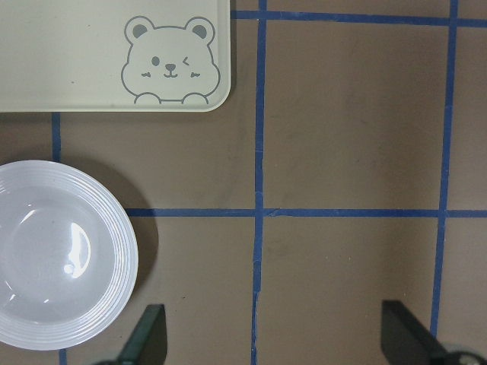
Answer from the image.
(1) Which way is the plate at (70, 256) from the fingertips, left or right, and how far? [centimeters]
Solution: left by 22.6 cm
(2) Along the approach axis only, how far from the fingertips to the plate at (70, 256)? [centimeters]
Solution: approximately 26.4 cm
